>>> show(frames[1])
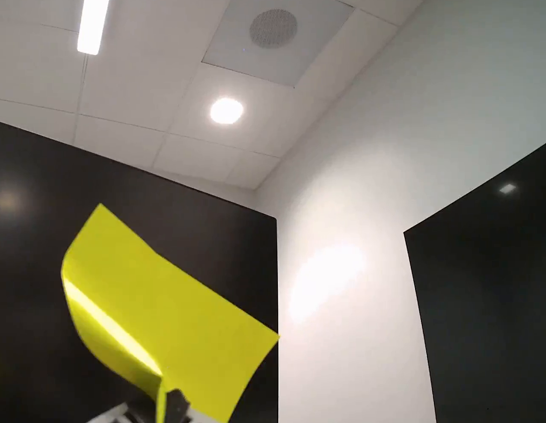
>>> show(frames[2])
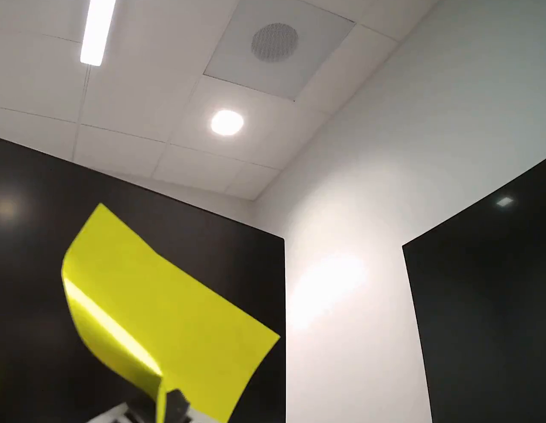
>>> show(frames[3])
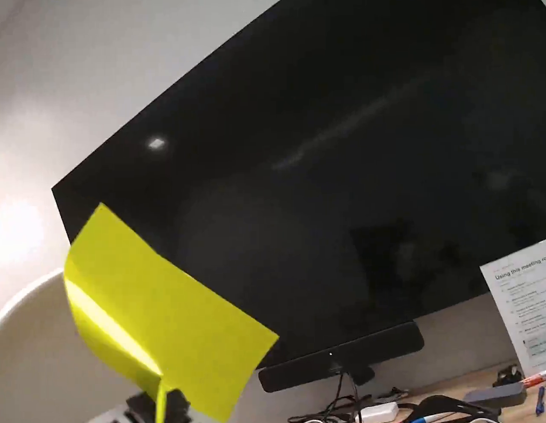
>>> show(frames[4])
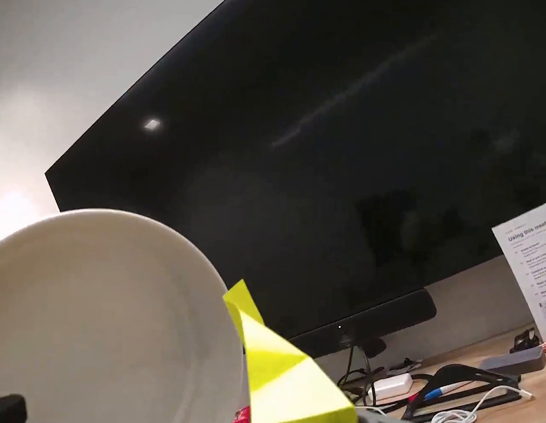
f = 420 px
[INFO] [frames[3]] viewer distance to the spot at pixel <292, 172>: 1.23 m.
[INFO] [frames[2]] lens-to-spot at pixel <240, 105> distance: 2.68 m.
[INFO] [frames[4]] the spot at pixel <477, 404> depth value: 0.74 m.
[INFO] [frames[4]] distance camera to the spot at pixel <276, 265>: 1.20 m.
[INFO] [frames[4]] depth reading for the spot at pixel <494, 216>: 1.03 m.
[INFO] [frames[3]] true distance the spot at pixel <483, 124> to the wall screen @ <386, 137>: 0.23 m.
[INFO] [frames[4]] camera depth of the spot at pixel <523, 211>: 1.01 m.
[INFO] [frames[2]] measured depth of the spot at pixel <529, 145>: 1.61 m.
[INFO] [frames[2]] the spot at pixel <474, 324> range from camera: 1.49 m.
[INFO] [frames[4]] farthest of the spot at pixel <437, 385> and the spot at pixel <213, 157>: The spot at pixel <213, 157>.
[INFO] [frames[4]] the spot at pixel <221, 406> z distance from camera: 0.24 m.
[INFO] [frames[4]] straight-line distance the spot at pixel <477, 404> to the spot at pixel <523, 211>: 0.47 m.
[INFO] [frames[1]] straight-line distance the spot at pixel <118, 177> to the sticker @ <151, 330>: 0.26 m.
